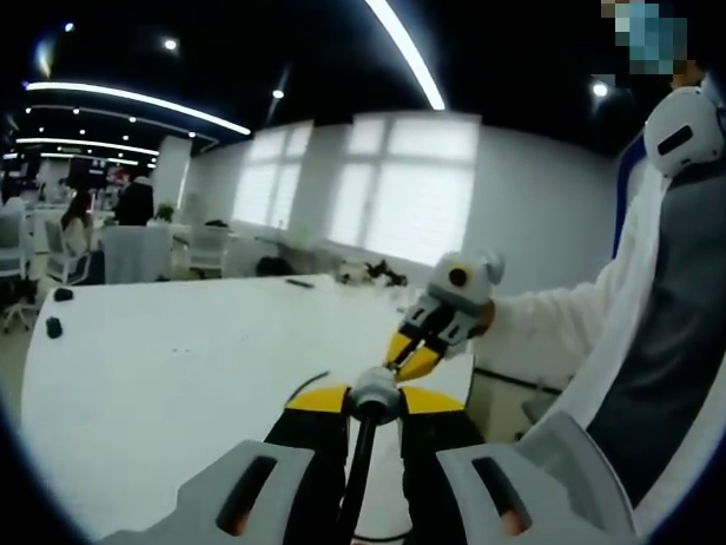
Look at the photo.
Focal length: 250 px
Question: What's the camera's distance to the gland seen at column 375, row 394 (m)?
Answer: 0.09

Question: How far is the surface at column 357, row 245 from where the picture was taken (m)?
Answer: 2.84

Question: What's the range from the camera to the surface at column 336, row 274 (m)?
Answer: 1.79

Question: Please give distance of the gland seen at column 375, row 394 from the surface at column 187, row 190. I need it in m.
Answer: 6.78

